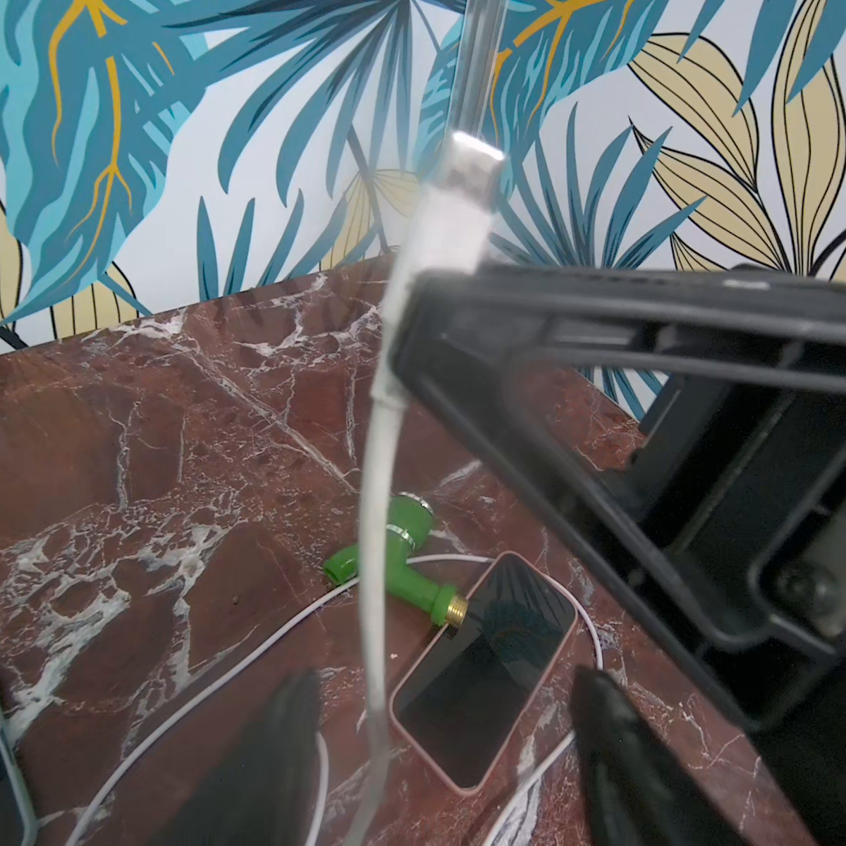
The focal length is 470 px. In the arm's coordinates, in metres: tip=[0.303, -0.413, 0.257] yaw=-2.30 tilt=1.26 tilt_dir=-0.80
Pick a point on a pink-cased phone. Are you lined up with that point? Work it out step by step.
Pink-cased phone: pixel (465, 791)
Spot straight below the gripper: (342, 841)
Gap right in the image ≈ 0.071 m
Gap up in the image ≈ 0.023 m
Image right, in the arm's axes = (cos(yaw), sin(yaw)) = (cos(-2.30), sin(-2.30)) = (-0.666, -0.746)
Image up, in the arm's axes = (-sin(yaw), cos(yaw)) = (0.746, -0.666)
Move = gap right · image right + gap up · image up = 0.071 · (-0.666, -0.746) + 0.023 · (0.746, -0.666) = (-0.030, -0.068) m
Target = tip + move = (0.303, -0.413) + (-0.030, -0.068) = (0.273, -0.481) m
Distance to move = √((-0.030)² + (-0.068)²) = 0.074 m
Lined up (within 0.02 m)? 0.074 ≥ 0.02, so no
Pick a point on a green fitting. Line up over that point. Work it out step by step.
Green fitting: pixel (432, 597)
Spot straight below the gripper: (342, 841)
Gap right in the image ≈ 0.042 m
Gap up in the image ≈ 0.122 m
Image right, in the arm's axes = (cos(yaw), sin(yaw)) = (cos(-2.30), sin(-2.30)) = (-0.666, -0.746)
Image up, in the arm's axes = (-sin(yaw), cos(yaw)) = (0.746, -0.666)
Move = gap right · image right + gap up · image up = 0.042 · (-0.666, -0.746) + 0.122 · (0.746, -0.666) = (0.063, -0.113) m
Target = tip + move = (0.303, -0.413) + (0.063, -0.113) = (0.366, -0.526) m
Distance to move = √(0.063² + (-0.113)²) = 0.129 m
Lined up before the move (within 0.02 m)? 0.129 ≥ 0.02, so no
